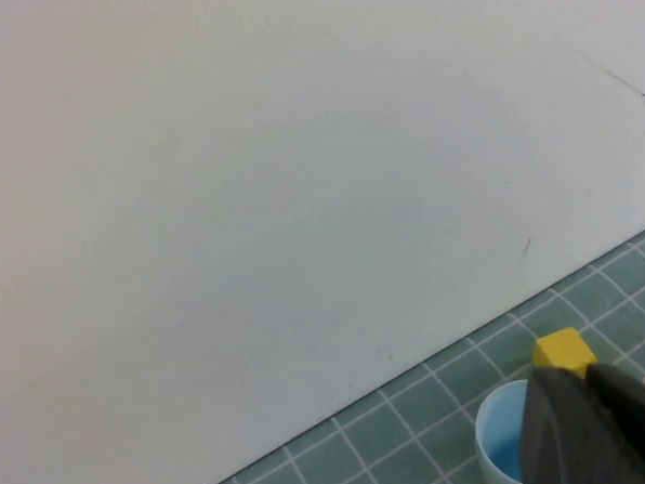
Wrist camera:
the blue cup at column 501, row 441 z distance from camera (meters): 0.47
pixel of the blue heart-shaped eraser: Not found
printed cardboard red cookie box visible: No
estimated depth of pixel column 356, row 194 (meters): 0.45
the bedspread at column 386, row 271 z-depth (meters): Not visible
